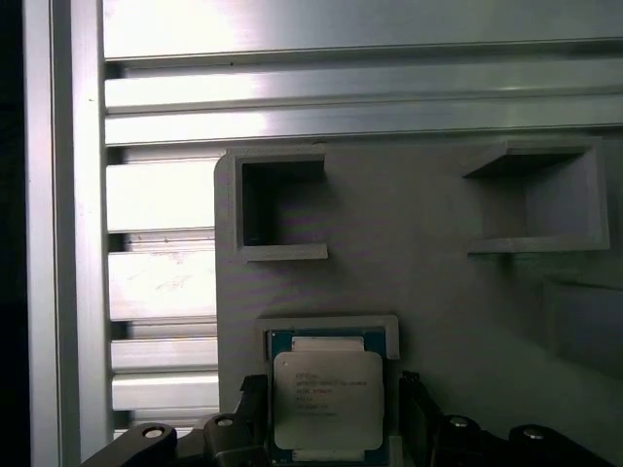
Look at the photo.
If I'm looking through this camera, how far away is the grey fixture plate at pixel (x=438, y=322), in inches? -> ~6.5 in.
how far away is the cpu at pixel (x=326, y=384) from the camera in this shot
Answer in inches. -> ~5.9 in.
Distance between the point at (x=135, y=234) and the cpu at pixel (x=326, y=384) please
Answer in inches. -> ~4.2 in.
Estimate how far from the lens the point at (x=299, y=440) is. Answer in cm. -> ~14.9 cm.
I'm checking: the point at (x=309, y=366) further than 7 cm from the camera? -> Yep.
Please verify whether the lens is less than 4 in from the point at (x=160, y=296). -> Nope.
